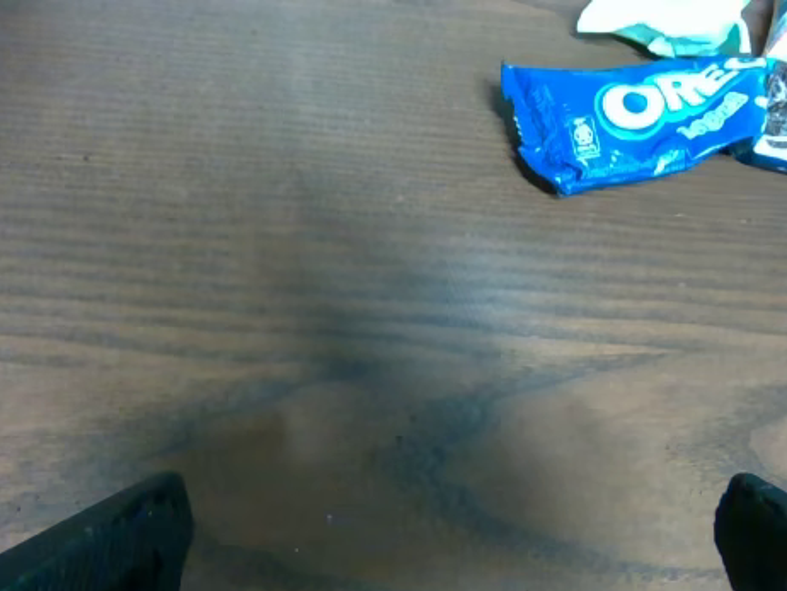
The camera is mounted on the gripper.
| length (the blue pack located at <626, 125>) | 10 centimeters. |
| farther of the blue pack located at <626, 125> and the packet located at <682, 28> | The packet. |
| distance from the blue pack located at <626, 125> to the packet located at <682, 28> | 8 centimeters. |
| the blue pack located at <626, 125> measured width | 5 centimeters. |
